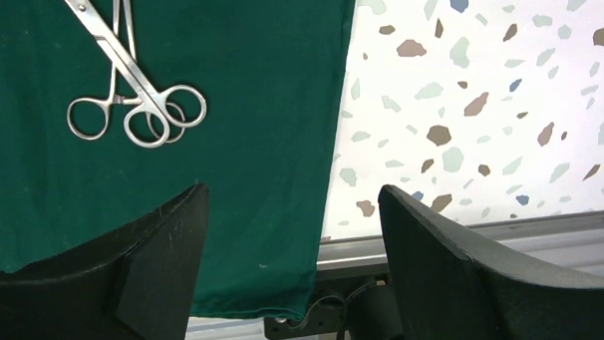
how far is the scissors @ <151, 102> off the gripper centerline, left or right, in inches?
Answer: Left by 4 inches
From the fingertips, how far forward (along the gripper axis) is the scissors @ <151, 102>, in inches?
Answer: Roughly 4 inches
